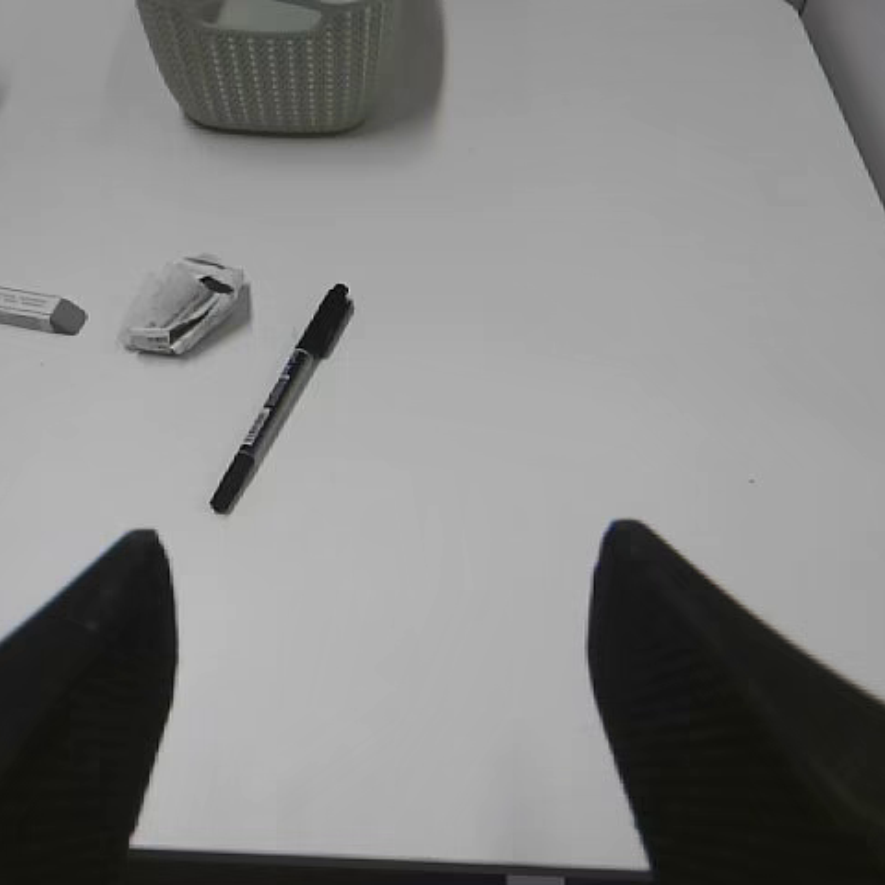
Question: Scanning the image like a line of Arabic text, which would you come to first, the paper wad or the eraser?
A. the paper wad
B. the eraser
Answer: A

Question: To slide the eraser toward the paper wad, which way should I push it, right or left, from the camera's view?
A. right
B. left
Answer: A

